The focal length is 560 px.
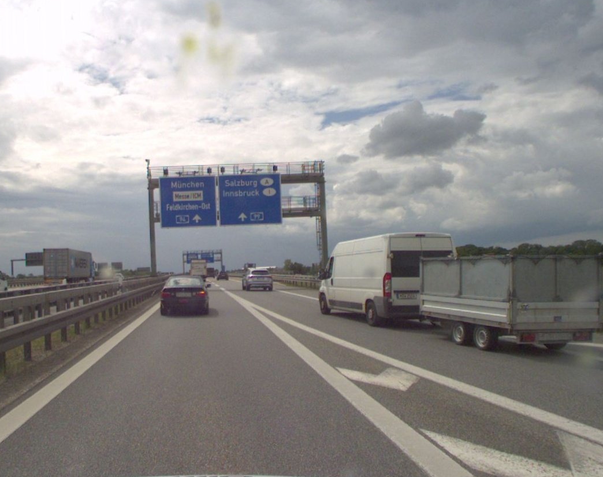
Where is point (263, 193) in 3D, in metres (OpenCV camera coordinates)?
(-3.39, -3.76, 47.38)

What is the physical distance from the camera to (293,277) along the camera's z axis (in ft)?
175

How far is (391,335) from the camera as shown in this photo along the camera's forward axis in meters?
13.3

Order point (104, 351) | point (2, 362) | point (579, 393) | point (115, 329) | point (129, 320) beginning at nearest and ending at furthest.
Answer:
point (579, 393), point (2, 362), point (104, 351), point (115, 329), point (129, 320)

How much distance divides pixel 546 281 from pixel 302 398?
532cm

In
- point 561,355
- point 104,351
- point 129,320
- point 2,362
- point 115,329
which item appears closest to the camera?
point 2,362

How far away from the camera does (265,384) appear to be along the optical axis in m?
7.32

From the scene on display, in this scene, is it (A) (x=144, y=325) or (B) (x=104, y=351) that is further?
(A) (x=144, y=325)

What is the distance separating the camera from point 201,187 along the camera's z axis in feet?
152

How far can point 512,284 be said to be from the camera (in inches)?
410

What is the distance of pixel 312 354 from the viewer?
1008 centimetres

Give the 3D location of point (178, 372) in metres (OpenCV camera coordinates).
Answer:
(-1.83, 1.94, 8.04)

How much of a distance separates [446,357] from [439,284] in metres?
3.77

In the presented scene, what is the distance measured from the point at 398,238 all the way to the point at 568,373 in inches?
238

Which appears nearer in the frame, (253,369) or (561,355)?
(253,369)

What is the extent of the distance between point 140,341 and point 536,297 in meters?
7.48

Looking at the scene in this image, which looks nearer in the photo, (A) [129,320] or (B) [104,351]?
(B) [104,351]

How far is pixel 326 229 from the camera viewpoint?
48732mm

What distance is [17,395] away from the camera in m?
6.50

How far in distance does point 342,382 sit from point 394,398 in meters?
0.94

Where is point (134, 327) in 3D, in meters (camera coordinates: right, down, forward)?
(-4.47, 2.34, 14.35)

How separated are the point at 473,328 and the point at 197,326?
270 inches

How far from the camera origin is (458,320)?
11852mm
